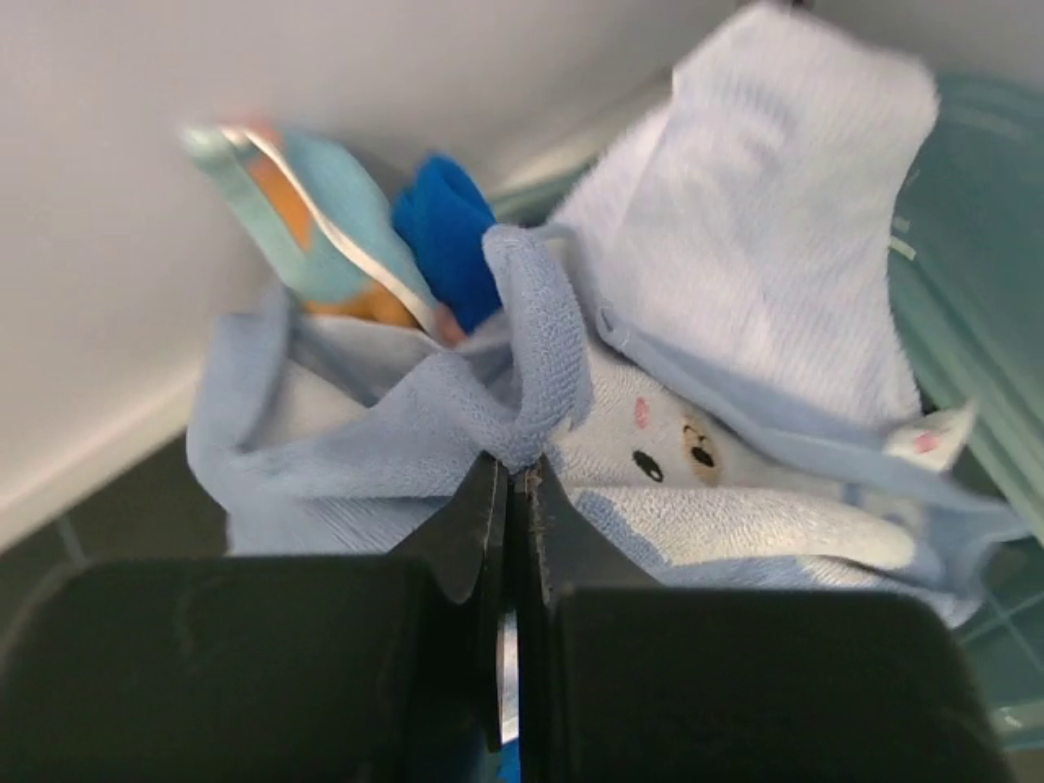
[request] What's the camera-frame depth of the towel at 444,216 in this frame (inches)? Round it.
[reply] 10 inches.
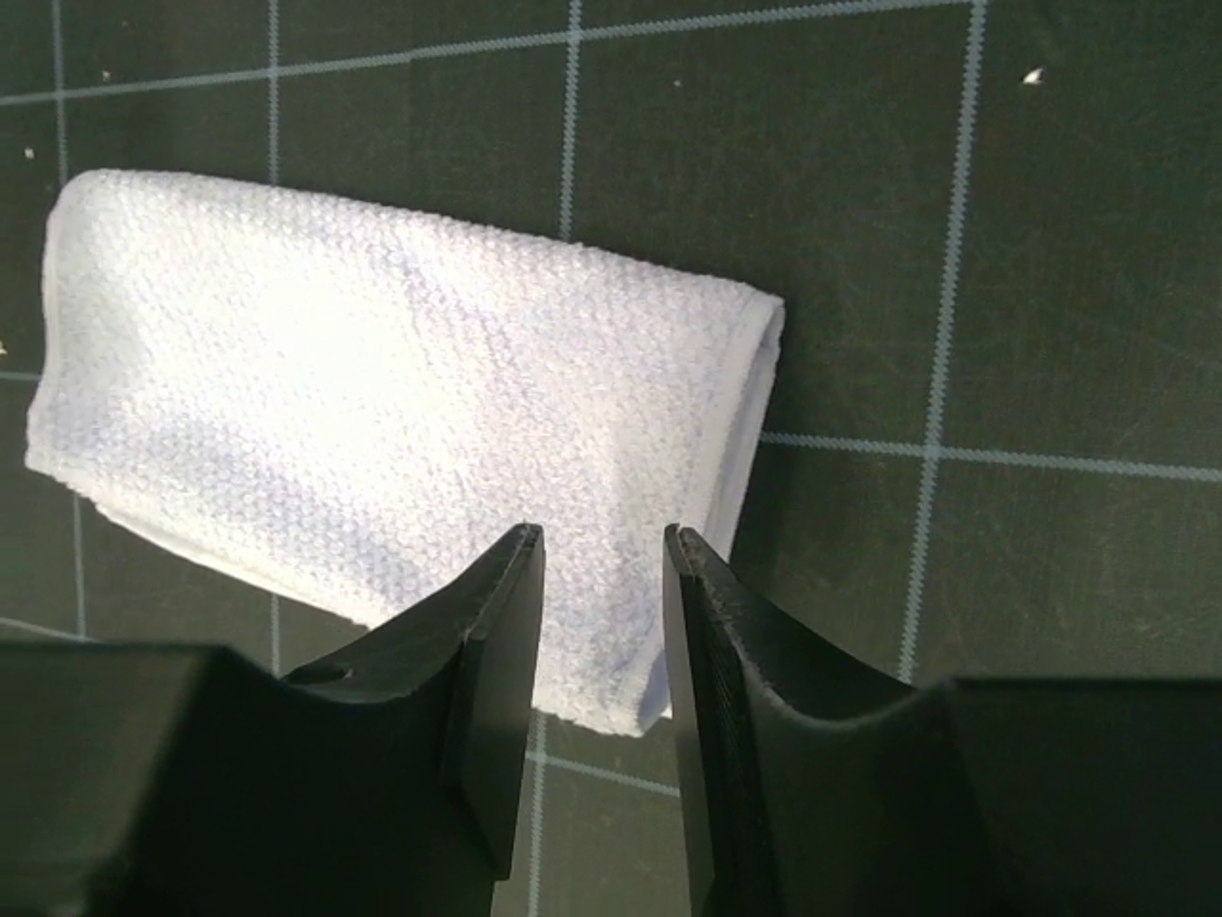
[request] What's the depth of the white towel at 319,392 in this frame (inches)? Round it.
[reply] 9 inches.
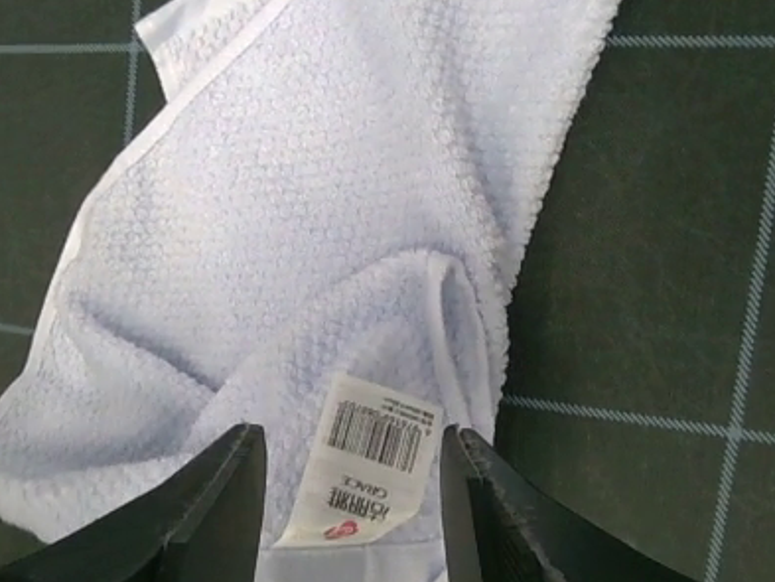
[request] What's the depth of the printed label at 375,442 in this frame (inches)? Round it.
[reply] 8 inches.
